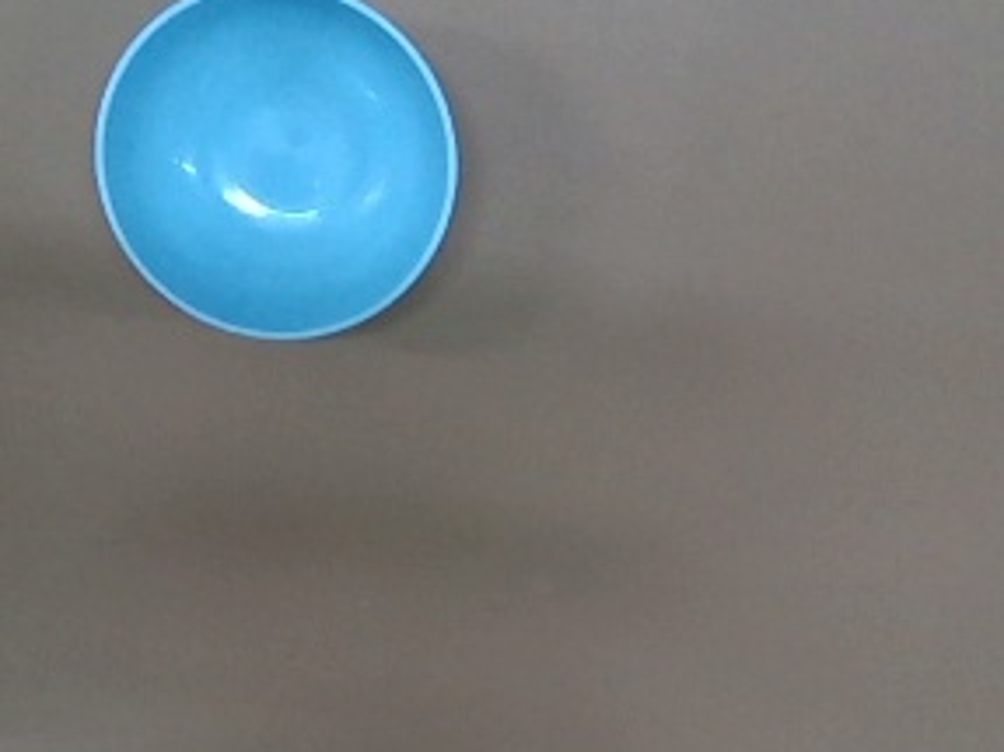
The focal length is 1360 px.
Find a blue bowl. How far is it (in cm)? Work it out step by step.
Pixel: (274, 124)
Opposite edges: (96, 159), (456, 159)
Span in pixels = 456 − 96 = 360 px
Real span ≈ 13.6 cm
Distance from the camera = focal length × real span / span in pixels = 1360 × 13.6 / 360 = 51.4 cm
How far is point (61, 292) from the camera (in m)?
0.574
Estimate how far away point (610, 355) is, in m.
0.586
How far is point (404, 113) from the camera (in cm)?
53.1
